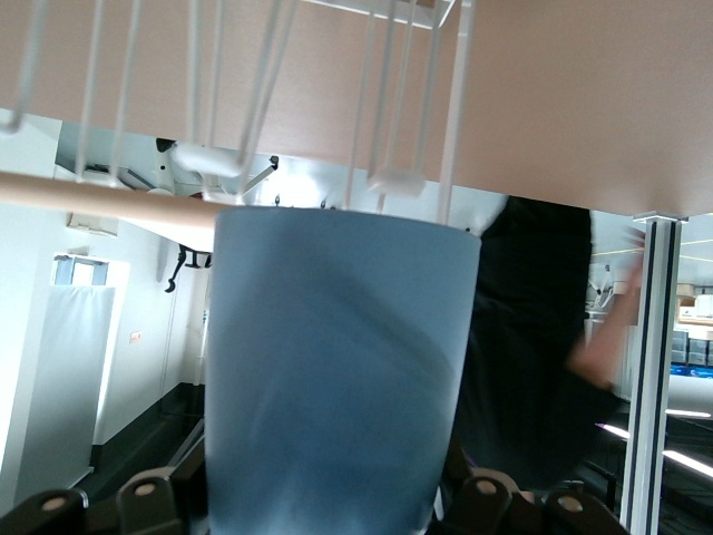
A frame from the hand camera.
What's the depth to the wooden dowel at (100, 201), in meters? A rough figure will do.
About 0.18 m from the camera.
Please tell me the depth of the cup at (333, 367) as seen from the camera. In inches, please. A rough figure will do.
Roughly 4 in.
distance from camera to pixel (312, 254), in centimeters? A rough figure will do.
The camera is 9 cm from pixel (312, 254).
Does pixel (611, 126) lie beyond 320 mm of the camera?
yes
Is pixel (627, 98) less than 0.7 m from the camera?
yes
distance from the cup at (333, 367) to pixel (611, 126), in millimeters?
~433 mm
